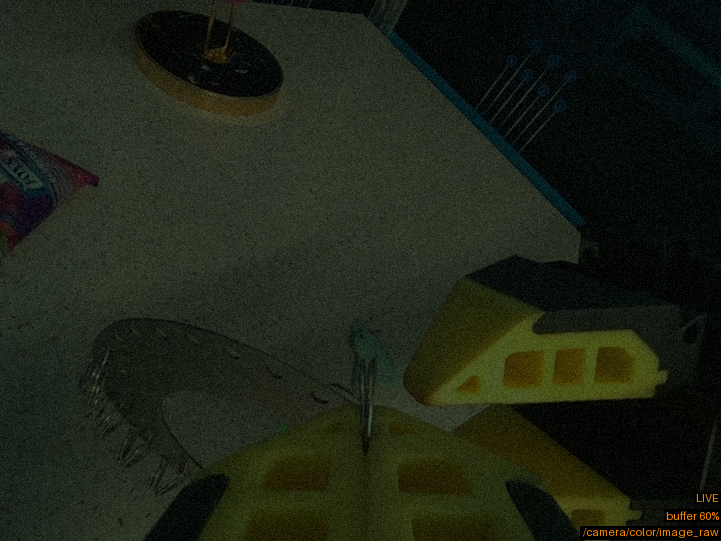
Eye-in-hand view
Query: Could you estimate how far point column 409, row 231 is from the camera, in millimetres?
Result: 470mm
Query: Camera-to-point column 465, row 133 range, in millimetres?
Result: 677mm
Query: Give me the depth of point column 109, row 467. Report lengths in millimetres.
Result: 234mm
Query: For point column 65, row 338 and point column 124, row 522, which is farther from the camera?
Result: Point column 65, row 338
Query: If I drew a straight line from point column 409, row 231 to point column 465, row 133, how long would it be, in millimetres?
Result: 289mm
